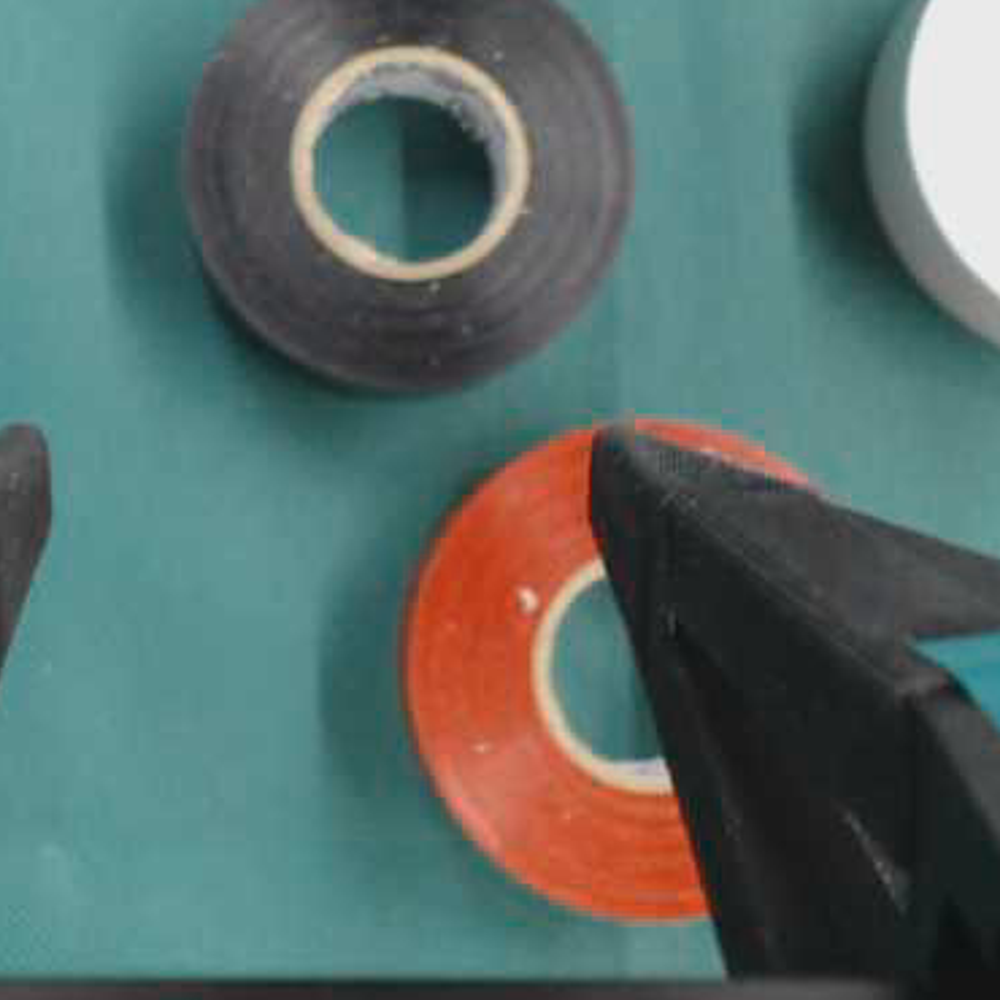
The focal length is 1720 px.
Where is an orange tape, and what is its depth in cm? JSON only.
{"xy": [587, 828], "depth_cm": 25.4}
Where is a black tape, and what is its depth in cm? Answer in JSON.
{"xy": [382, 333], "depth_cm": 26.1}
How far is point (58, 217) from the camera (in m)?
0.277
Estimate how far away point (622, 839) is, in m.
0.254
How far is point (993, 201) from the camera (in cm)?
26.8
